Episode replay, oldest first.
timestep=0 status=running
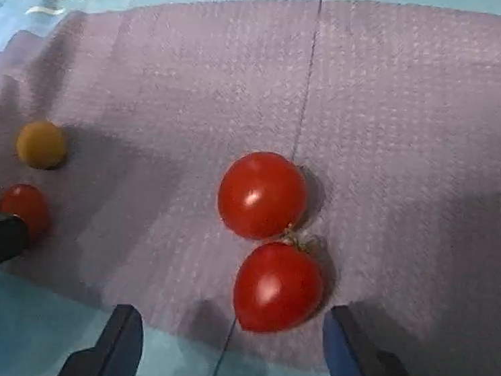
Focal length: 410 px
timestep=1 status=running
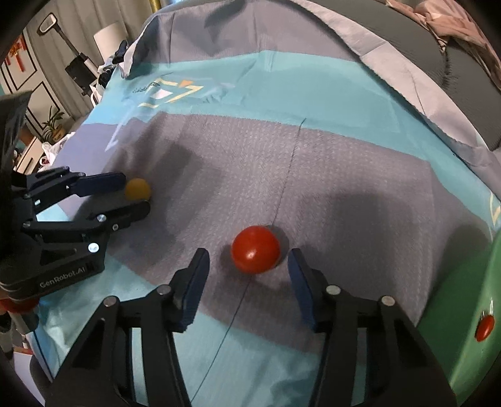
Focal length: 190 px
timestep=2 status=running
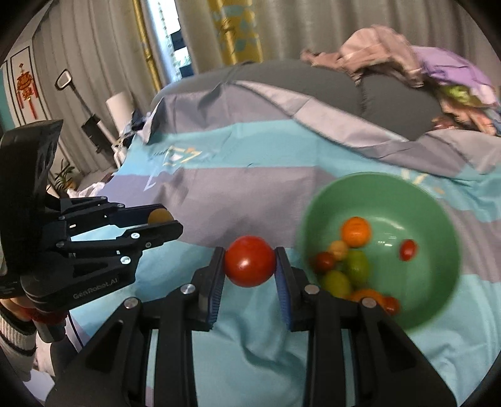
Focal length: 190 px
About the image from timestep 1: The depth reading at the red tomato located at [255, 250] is 11.2 cm.
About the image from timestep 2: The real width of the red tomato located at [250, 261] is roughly 3.1 cm.
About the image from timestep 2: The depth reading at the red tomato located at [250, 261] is 10.1 cm.
